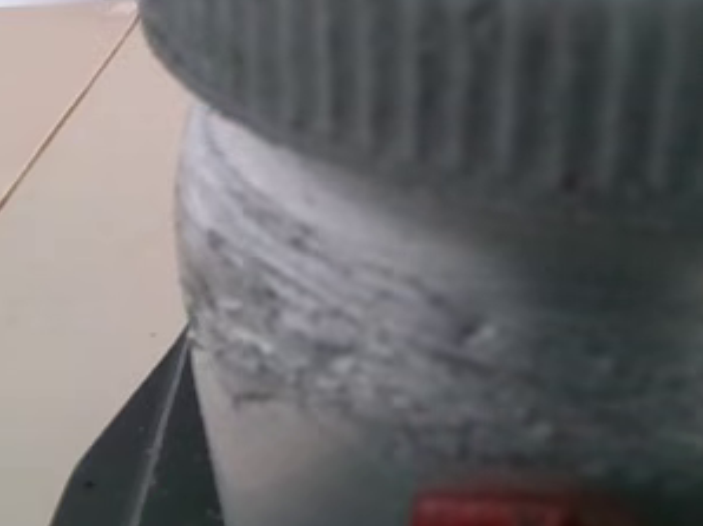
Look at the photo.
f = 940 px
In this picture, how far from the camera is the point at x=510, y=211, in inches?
1.9 in
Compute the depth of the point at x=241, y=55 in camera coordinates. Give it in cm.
5.2 cm
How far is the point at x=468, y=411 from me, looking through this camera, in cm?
5.5 cm
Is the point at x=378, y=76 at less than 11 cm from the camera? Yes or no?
yes
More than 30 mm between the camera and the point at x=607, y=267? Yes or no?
yes
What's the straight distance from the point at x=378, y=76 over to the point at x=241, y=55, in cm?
0.9 cm
